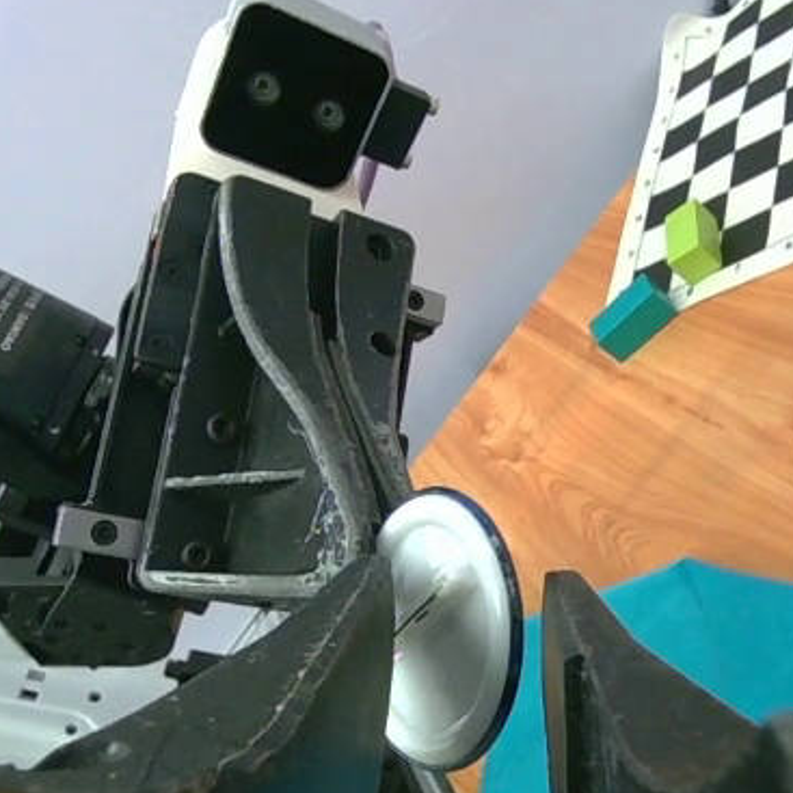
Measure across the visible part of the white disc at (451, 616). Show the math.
Actual size: about 4.0 cm
Edge pixels: (446, 490), (459, 765)
Size in pixels = sqrt((459 - 446)^2 + (765 - 490)^2) = 275 px
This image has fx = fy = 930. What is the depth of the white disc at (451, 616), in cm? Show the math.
Distance from the camera = focal length * actual size / size in pixels = 930 * 4.0 / 275 = 13.5 cm
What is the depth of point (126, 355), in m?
0.223
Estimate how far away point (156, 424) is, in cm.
22.5
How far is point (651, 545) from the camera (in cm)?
50.4
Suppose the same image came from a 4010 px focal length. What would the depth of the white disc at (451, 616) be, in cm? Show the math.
Distance from the camera = focal length * actual size / size in pixels = 4010 * 4.0 / 275 = 58.3 cm
